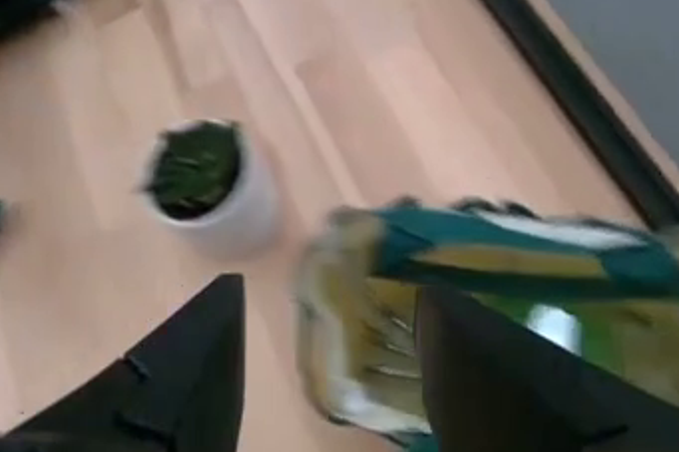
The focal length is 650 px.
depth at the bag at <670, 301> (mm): 233
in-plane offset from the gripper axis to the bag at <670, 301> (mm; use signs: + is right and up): 133, -62
